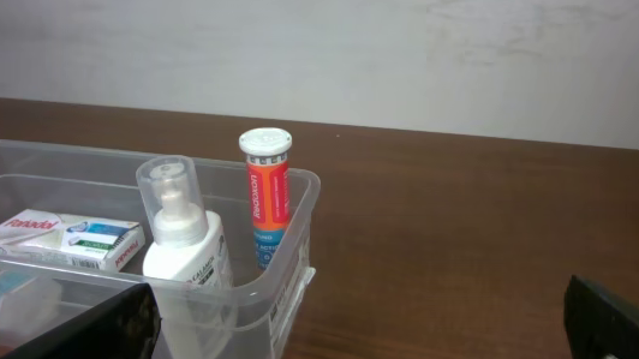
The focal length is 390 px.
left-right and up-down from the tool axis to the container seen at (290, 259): Left by 33mm; down by 74mm
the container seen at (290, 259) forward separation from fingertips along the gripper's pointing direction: 109mm
